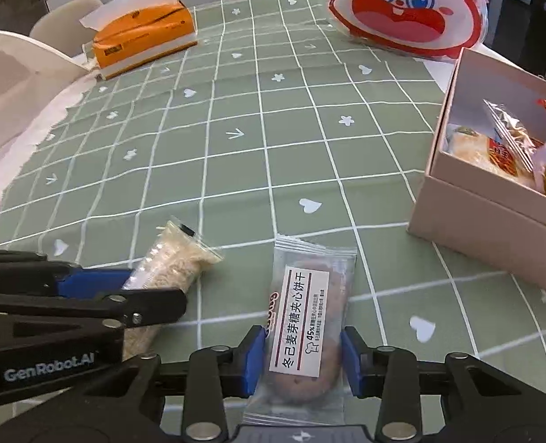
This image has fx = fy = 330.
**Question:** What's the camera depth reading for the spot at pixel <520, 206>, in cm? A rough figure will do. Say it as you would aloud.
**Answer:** Fourteen centimetres

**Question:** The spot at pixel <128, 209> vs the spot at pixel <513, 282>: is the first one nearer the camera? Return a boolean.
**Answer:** False

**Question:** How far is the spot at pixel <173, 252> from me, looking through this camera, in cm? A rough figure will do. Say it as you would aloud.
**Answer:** Eighteen centimetres

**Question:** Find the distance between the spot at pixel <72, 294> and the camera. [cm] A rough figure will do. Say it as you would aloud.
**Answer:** Fifteen centimetres

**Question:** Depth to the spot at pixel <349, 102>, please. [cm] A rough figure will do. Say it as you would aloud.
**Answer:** Thirty centimetres

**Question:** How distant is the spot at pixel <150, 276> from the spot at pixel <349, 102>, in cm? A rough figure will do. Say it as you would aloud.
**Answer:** Twenty-four centimetres

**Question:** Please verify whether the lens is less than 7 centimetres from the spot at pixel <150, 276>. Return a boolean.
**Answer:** False

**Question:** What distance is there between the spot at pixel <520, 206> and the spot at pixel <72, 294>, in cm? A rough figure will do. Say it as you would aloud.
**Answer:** Twenty-four centimetres

